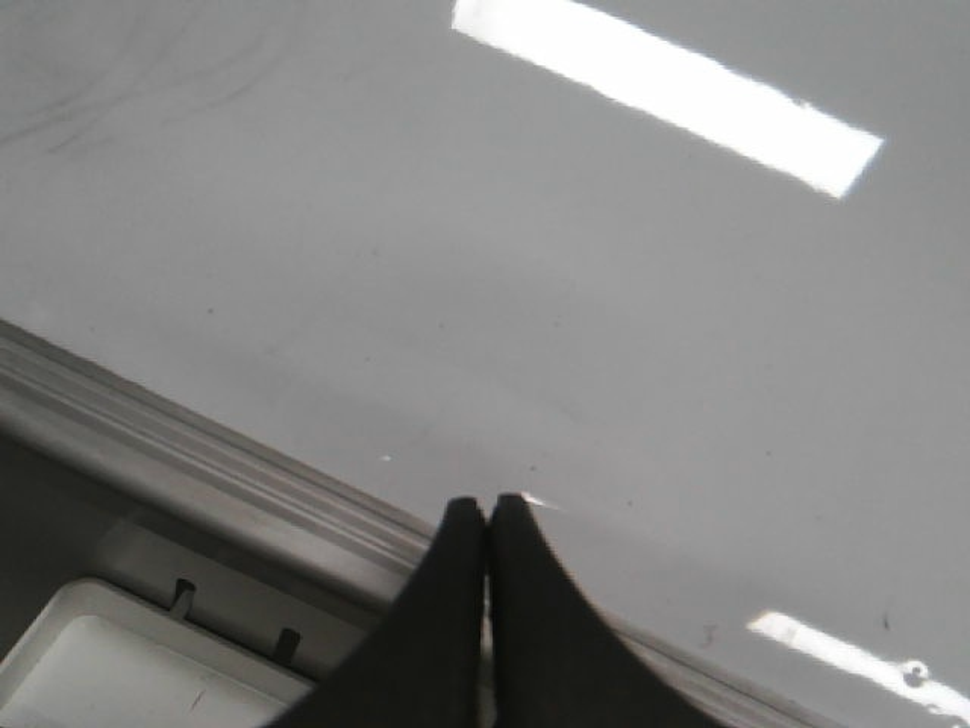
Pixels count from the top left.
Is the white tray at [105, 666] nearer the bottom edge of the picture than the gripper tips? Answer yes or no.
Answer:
Yes.
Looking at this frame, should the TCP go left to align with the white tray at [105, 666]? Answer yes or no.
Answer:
yes
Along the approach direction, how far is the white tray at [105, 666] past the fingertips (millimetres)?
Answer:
117 millimetres or so.
